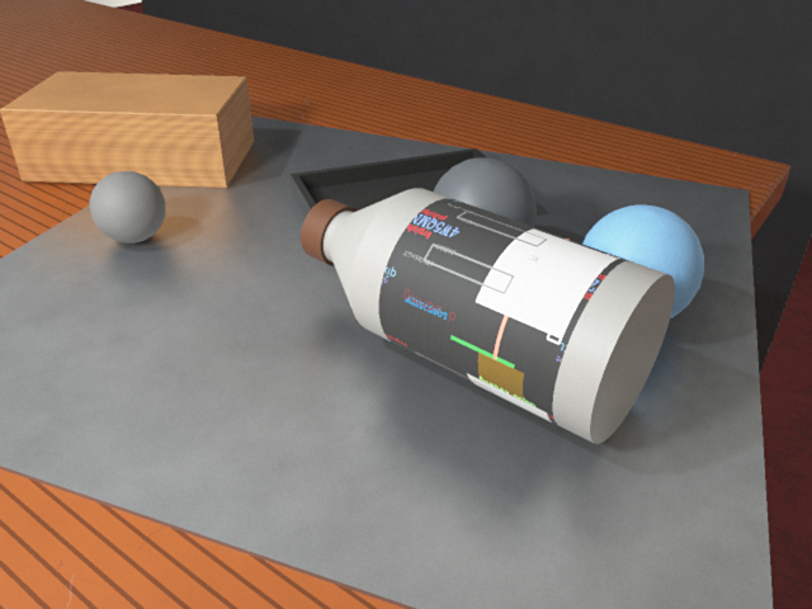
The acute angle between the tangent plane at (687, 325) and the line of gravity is 90°.
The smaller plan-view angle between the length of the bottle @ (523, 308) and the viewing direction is 52°.
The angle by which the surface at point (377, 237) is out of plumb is 47°.
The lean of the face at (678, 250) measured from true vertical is 42°.
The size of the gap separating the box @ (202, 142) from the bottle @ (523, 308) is 13.5 centimeters.
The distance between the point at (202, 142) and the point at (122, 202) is 8.7 centimeters.
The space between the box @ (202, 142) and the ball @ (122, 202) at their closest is 4.9 centimeters.
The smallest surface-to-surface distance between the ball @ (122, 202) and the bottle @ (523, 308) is 10.2 centimeters.
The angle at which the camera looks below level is 34°.
